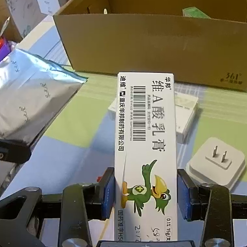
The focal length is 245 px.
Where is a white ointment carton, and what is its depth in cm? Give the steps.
Position in the image: (146, 131)
Endpoints: (114, 156), (176, 157)
Size in the image = sqrt((176 - 114)^2 + (157 - 156)^2) = 62 px
Actual size: about 3.4 cm
Depth = focal length * actual size / size in the image = 245 * 3.4 / 62 = 13.4 cm
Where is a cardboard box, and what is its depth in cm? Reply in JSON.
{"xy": [159, 43], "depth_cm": 36.2}
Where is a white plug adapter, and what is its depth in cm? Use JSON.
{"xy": [216, 162], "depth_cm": 27.9}
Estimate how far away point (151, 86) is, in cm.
14.7
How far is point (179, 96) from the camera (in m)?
0.366
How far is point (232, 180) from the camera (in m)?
0.270
